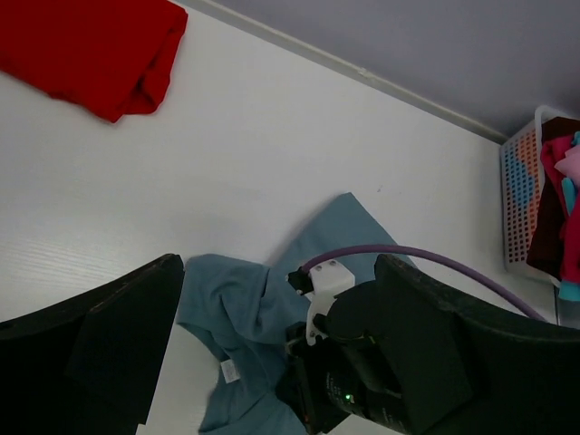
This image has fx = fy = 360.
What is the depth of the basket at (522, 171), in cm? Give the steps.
True size ≈ 29.9 cm
Edges: (519, 273), (535, 112)
Size in pixels = √((535 − 519)² + (273 − 112)²) = 162 px
Depth = focal length × true size / size in pixels = 360 × 29.9 / 162 = 66.4 cm
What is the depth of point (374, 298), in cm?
24.1
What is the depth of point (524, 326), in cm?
7.3
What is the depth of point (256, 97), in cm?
53.1
